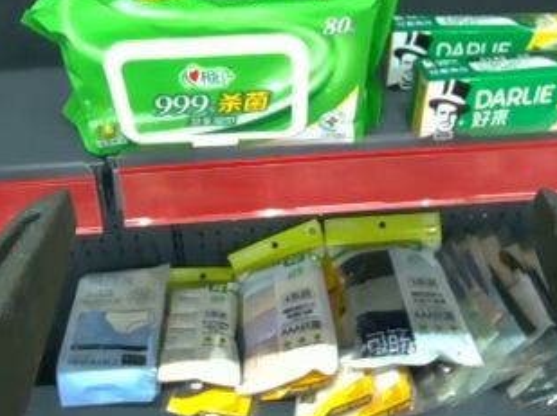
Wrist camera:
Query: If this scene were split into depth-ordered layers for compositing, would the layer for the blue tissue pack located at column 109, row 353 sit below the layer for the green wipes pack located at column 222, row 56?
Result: yes
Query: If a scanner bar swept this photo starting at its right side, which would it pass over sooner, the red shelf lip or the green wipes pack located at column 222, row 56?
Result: the red shelf lip
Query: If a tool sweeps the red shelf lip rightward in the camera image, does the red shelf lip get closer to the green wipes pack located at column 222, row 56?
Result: no
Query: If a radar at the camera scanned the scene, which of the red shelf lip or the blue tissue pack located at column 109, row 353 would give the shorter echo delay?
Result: the red shelf lip
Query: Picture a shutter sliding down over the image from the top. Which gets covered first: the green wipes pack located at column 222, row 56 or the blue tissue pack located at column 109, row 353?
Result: the green wipes pack
